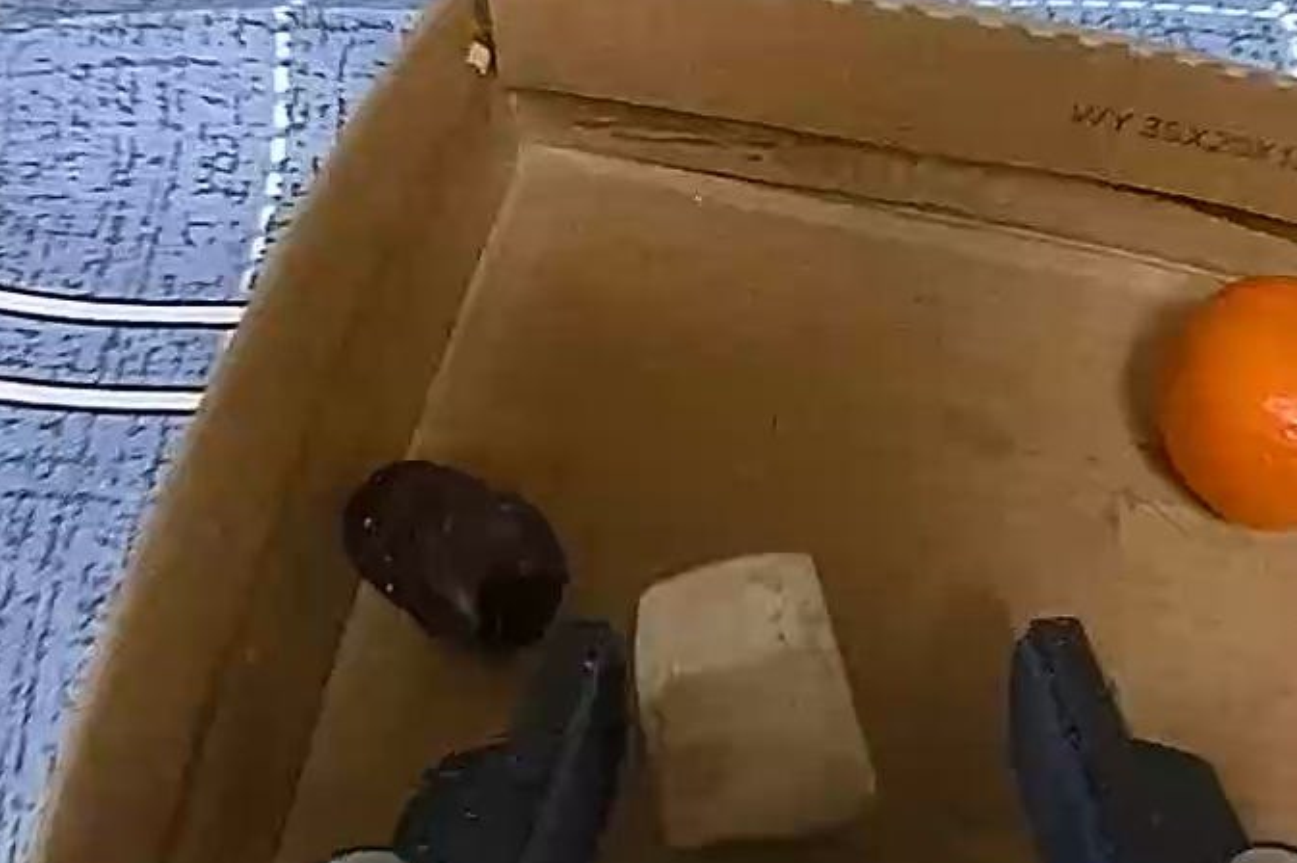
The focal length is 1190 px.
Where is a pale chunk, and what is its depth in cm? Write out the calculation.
Location: (754, 742)
Endpoints: (643, 718), (846, 682)
Span in pixels = sqrt((846 - 643)^2 + (718 - 682)^2) = 206 px
Physical span: about 2.1 cm
Depth = focal length * physical span / span in pixels = 1190 * 2.1 / 206 = 12.1 cm
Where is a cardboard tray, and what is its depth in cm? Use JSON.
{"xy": [702, 255], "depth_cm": 16.6}
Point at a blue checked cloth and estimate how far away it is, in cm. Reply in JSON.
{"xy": [6, 195], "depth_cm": 15.9}
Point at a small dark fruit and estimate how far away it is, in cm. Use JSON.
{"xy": [444, 542], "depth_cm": 12.8}
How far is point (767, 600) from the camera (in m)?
0.12
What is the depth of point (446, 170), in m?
0.15
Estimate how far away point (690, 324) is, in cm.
16.1
